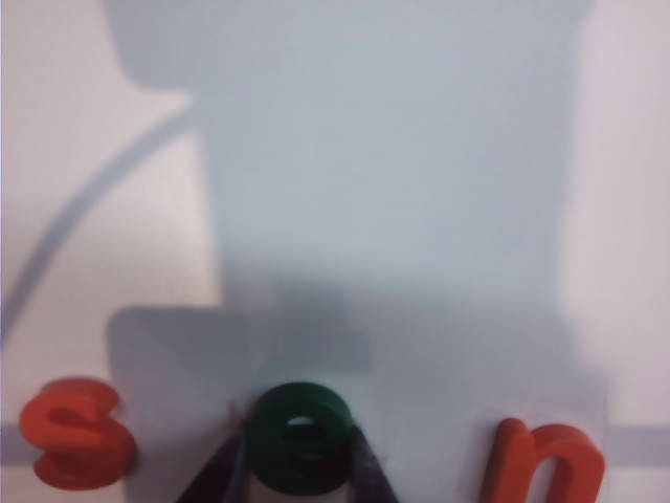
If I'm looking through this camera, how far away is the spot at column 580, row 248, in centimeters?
About 9.2 cm.
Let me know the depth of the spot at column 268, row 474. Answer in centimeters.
About 9.8 cm.
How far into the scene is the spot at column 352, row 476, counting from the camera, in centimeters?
About 8.4 cm.
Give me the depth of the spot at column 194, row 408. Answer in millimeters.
About 101 mm.
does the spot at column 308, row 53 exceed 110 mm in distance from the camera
No.
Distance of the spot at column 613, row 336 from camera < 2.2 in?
No.
